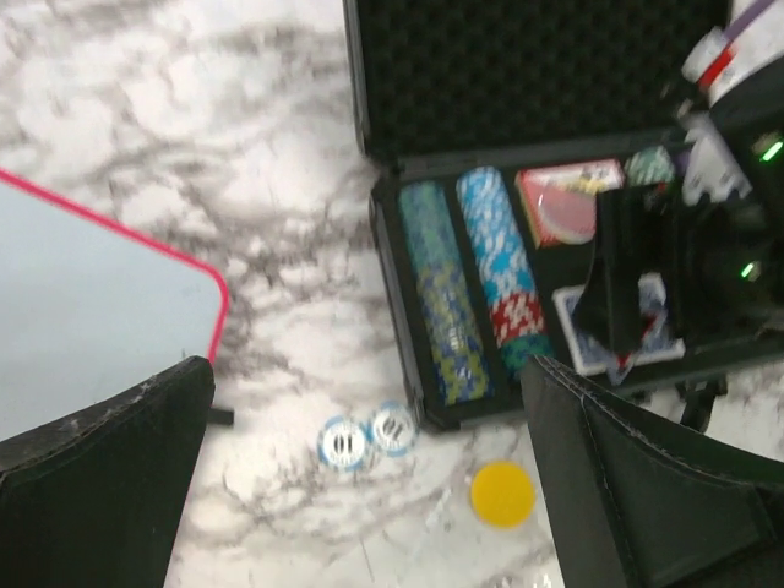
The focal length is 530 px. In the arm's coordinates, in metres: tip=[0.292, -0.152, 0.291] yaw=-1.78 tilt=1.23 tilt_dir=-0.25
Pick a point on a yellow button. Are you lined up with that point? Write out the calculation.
Yellow button: pixel (500, 489)
Spot straight below the gripper: (339, 451)
Offset right in the image ≈ 0.126 m
Offset up in the image ≈ -0.029 m
Image right, in the arm's axes = (cos(yaw), sin(yaw)) = (cos(-1.78), sin(-1.78)) = (-0.208, -0.978)
Image up, in the arm's axes = (-sin(yaw), cos(yaw)) = (0.978, -0.208)
Move = offset right * image right + offset up * image up = 0.126 * (-0.208, -0.978) + (-0.029) * (0.978, -0.208) = (-0.055, -0.117) m
Goal = tip + move = (0.292, -0.152) + (-0.055, -0.117) = (0.237, -0.269) m
Length of the move = sqrt((-0.055)^2 + (-0.117)^2) = 0.129 m
Lined up (within 0.02 m)? 0.129 >= 0.02, so no
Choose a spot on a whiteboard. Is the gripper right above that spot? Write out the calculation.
Whiteboard: pixel (34, 306)
Spot straight below the gripper: (339, 451)
Offset right in the image ≈ -0.174 m
Offset up in the image ≈ 0.065 m
Image right, in the arm's axes = (cos(yaw), sin(yaw)) = (cos(-1.78), sin(-1.78)) = (-0.208, -0.978)
Image up, in the arm's axes = (-sin(yaw), cos(yaw)) = (0.978, -0.208)
Move = offset right * image right + offset up * image up = -0.174 * (-0.208, -0.978) + 0.065 * (0.978, -0.208) = (0.100, 0.157) m
Goal = tip + move = (0.292, -0.152) + (0.100, 0.157) = (0.392, 0.005) m
Length of the move = sqrt(0.100^2 + 0.157^2) = 0.186 m
Lined up (within 0.02 m)? 0.186 >= 0.02, so no
